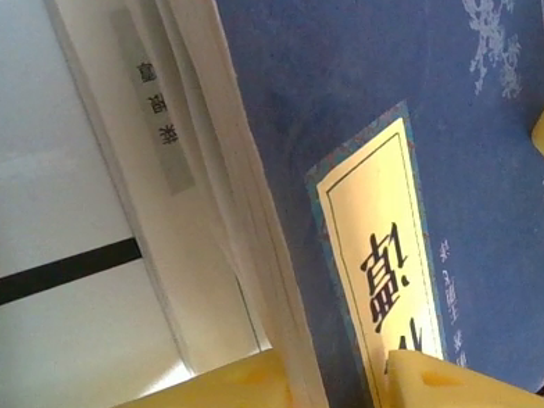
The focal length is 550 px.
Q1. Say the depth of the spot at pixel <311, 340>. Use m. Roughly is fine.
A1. 0.08 meters, roughly.

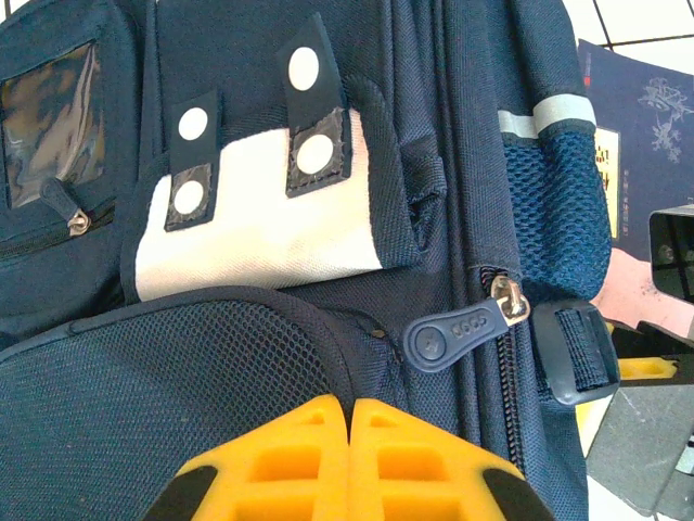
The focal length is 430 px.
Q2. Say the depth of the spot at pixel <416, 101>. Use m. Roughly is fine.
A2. 0.14 meters, roughly.

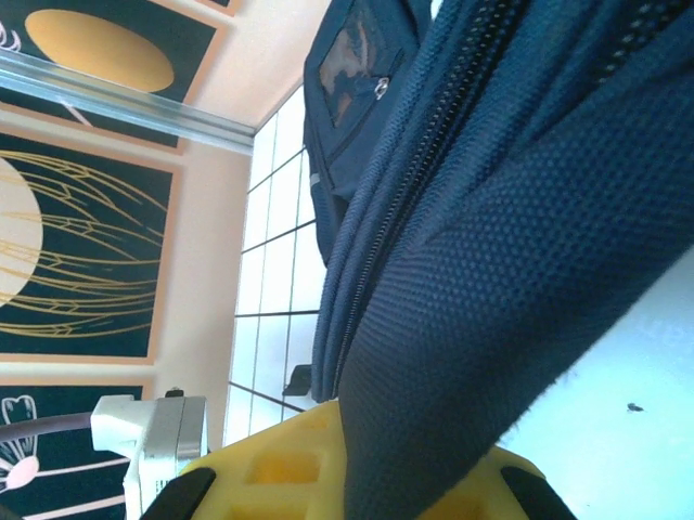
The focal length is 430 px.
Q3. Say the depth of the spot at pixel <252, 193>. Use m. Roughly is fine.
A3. 0.68 meters, roughly.

